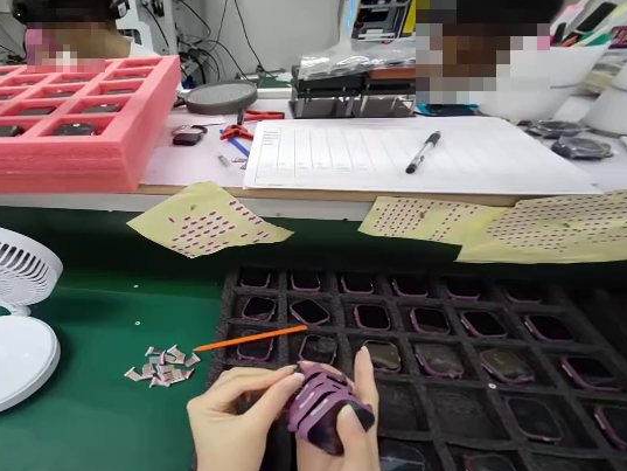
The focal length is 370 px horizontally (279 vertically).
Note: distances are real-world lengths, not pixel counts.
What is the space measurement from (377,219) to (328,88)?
0.890ft

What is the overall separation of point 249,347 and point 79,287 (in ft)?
1.09

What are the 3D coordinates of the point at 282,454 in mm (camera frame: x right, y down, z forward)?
(-25, 248, 309)

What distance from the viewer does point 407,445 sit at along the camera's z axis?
1.189ft

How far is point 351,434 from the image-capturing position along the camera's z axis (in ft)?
0.79

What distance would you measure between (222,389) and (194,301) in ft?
0.95

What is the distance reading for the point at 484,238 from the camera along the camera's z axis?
43.7cm

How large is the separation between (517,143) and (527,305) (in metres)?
0.27

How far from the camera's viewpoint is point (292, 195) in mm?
372

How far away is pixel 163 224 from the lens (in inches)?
15.98

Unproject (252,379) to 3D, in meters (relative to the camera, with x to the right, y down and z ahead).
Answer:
(-0.044, 0.141, 0.266)

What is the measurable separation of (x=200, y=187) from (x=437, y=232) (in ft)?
0.81

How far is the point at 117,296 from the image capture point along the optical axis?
513mm

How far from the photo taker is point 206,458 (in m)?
0.24

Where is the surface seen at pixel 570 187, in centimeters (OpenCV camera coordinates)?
(21.0, -5.2, 39.6)

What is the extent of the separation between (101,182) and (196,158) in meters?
0.13

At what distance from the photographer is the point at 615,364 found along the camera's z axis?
1.606 ft

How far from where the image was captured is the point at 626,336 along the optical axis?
53.3cm
